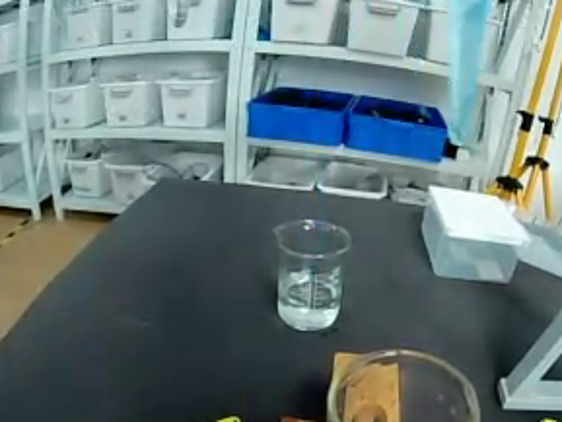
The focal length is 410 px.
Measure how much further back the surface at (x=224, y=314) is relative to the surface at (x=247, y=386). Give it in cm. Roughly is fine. about 8 cm
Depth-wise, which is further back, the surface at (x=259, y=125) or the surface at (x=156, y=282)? the surface at (x=259, y=125)
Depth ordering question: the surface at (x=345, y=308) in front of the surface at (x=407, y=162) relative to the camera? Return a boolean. true
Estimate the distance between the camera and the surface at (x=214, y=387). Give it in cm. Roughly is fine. about 30 cm
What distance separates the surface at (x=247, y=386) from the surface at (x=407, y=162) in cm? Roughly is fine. about 150 cm
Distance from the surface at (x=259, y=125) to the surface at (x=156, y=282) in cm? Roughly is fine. about 140 cm
